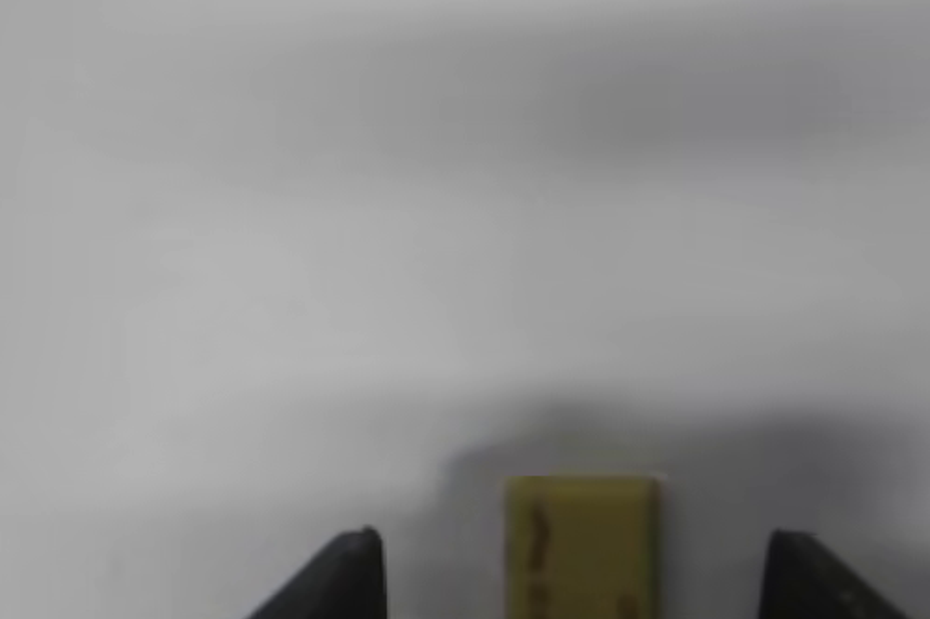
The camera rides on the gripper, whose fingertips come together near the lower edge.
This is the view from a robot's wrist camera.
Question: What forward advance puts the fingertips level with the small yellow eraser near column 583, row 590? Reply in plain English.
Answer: The approach depth from the fingertips to the small yellow eraser near column 583, row 590 is about 0.8 centimeters.

